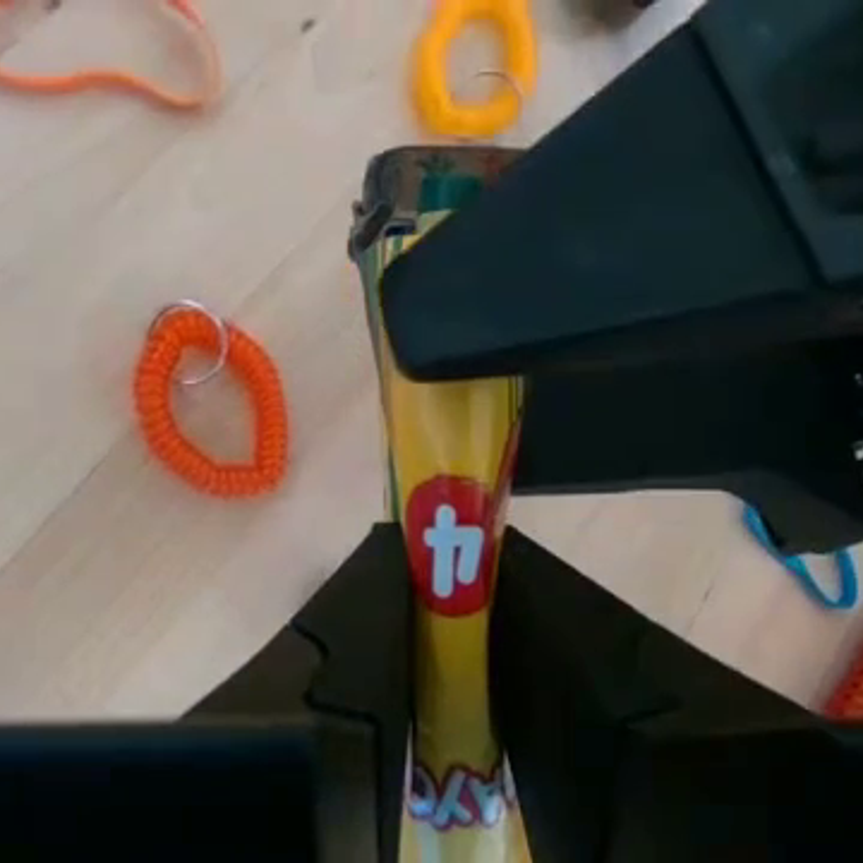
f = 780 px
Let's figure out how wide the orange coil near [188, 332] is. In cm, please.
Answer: 4.3 centimeters
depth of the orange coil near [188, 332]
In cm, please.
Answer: 22.4 centimeters
